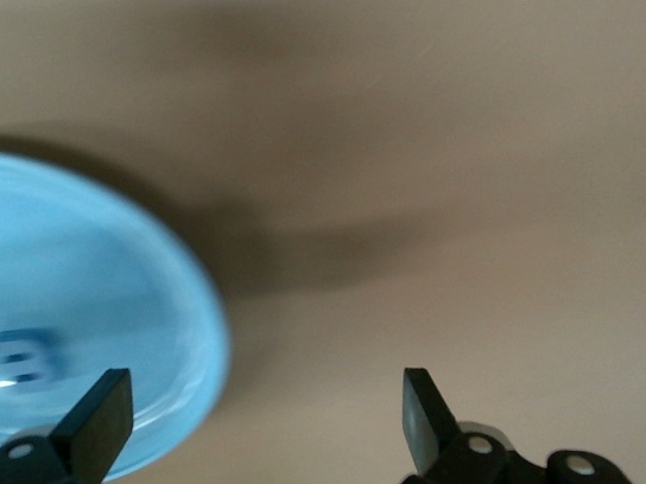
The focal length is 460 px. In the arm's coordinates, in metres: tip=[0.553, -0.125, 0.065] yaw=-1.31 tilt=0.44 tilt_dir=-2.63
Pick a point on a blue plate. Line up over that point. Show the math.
Blue plate: at (50, 282)
Where the gripper would land: (259, 264)
Error right in the picture ≈ -0.094 m
Error up in the picture ≈ 0.005 m (as if seen from straight overhead; perspective puts the point's pixel below the landing spot)
Picture right, in the arm's axes = (cos(yaw), sin(yaw)) = (cos(-1.31), sin(-1.31)) = (0.258, -0.966)
Picture up, in the arm's axes = (-sin(yaw), cos(yaw)) = (0.966, 0.258)
Move = error right * picture right + error up * picture up = -0.094 * (0.258, -0.966) + 0.005 * (0.966, 0.258) = (-0.019, 0.092) m
Target = tip + move = (0.553, -0.125) + (-0.019, 0.092) = (0.534, -0.033) m
Length of the move = sqrt((-0.019)^2 + 0.092^2) = 0.094 m
Lined up before moving (within 0.02 m)? 0.094 >= 0.02, so no
